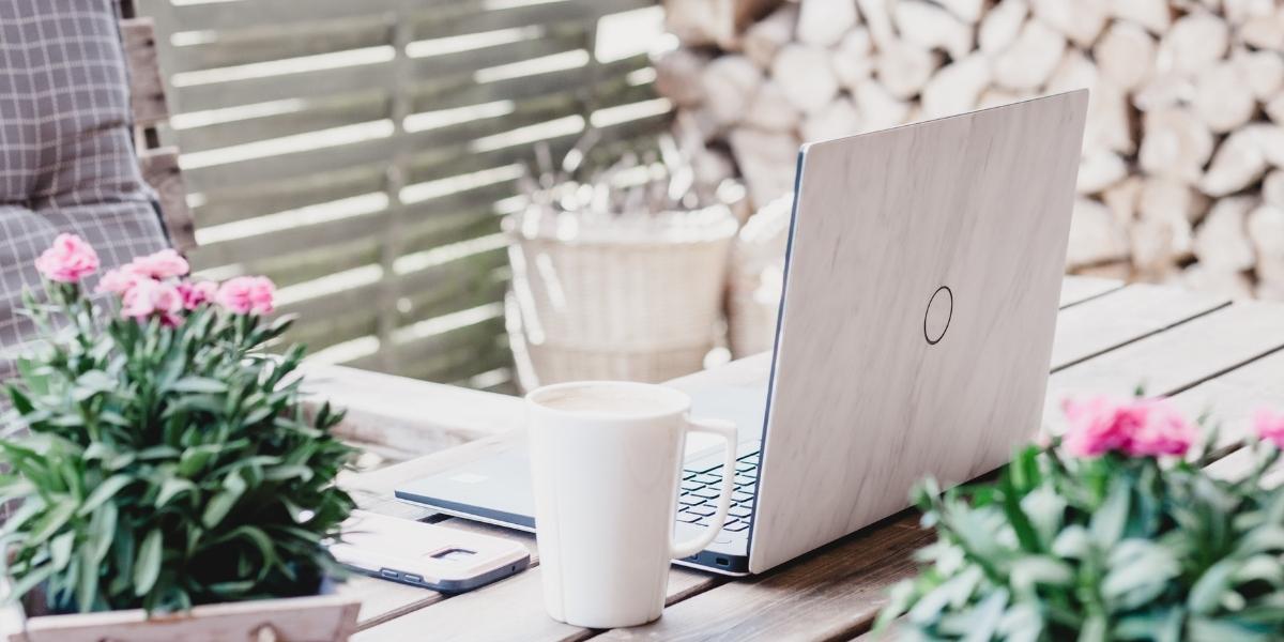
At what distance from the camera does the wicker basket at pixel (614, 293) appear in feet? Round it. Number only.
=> 10
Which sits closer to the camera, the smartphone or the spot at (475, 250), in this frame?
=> smartphone
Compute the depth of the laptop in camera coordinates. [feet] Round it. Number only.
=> 4
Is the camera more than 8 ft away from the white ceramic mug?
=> no
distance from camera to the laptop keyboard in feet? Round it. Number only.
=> 4
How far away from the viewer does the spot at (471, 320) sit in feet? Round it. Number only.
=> 11
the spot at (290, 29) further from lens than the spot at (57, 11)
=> yes
